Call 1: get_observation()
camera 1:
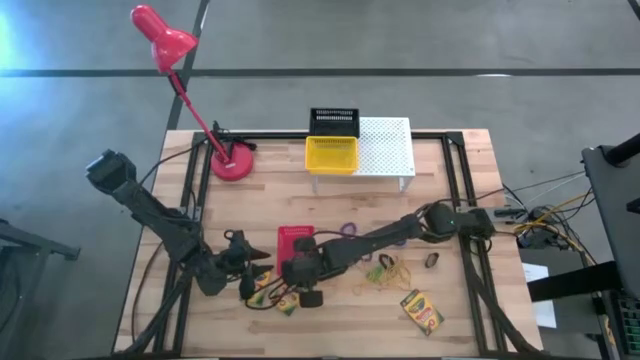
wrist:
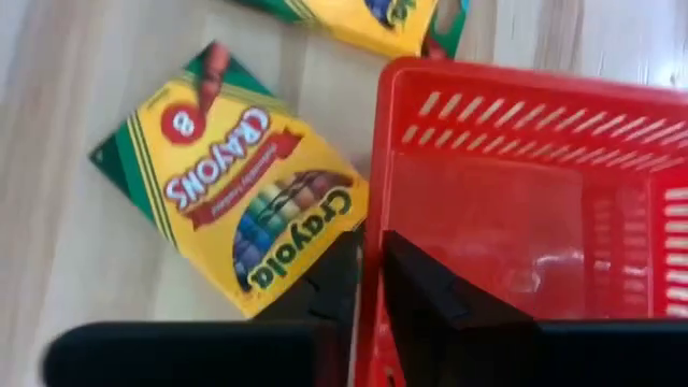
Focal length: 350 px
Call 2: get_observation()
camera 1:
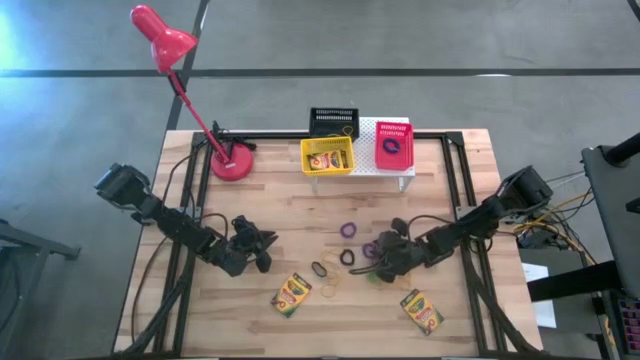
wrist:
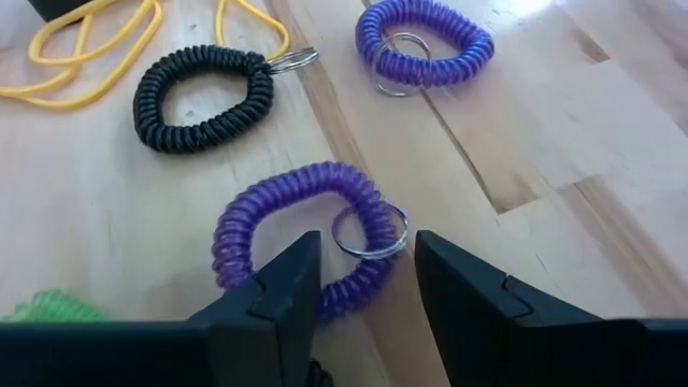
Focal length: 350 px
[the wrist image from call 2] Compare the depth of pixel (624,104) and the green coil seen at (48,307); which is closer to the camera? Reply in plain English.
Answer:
Should be the green coil seen at (48,307).
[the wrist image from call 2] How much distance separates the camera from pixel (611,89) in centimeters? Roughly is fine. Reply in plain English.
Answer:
It's about 14 cm away.
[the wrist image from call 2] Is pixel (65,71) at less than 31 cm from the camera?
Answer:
yes
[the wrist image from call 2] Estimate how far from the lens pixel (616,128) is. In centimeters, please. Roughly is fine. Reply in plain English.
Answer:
It's 14 cm away.
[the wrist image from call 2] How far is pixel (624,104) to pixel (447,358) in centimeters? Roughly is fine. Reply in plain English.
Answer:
~13 cm
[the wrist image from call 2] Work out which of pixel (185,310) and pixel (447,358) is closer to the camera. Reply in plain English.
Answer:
pixel (447,358)
